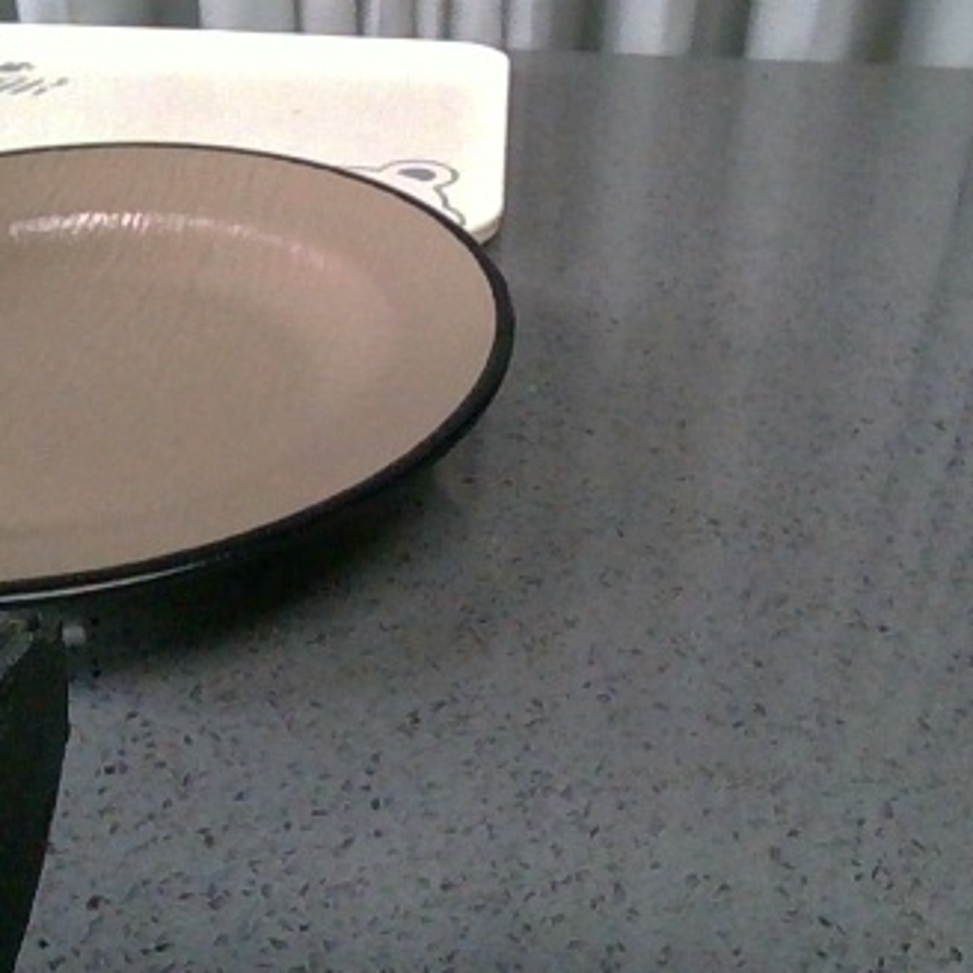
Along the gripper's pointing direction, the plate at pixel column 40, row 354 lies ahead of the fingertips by 8.5 in.
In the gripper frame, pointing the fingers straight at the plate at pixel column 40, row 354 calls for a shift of 4.6 in to the left and 3.5 in down.
